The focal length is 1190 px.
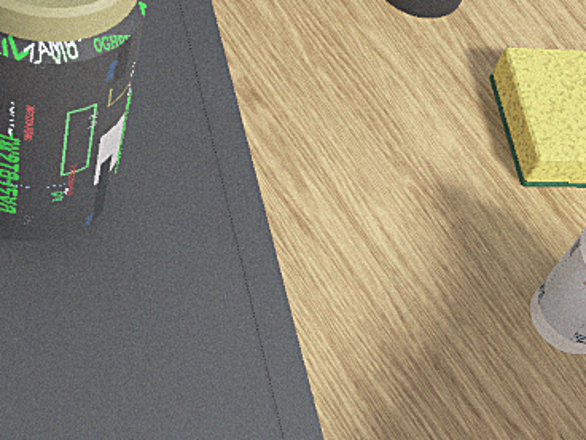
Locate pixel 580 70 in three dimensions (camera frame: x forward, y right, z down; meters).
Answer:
(0.898, 0.217, -0.112)

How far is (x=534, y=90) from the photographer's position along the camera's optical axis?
87.6 centimetres

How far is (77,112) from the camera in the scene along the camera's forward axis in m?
0.399

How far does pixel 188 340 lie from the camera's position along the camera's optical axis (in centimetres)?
45.6

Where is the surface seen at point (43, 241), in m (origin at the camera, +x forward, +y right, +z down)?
(0.466, -0.097, 0.008)

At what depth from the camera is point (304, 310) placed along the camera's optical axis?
769 millimetres

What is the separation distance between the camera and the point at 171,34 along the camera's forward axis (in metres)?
0.540

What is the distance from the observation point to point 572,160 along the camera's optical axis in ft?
2.781

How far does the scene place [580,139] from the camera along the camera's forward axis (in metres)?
0.859

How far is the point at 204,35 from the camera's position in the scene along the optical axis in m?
0.543

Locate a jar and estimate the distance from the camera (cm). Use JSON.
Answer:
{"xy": [35, 51], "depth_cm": 37.2}

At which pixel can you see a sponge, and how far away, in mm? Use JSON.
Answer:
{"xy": [554, 118], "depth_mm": 864}
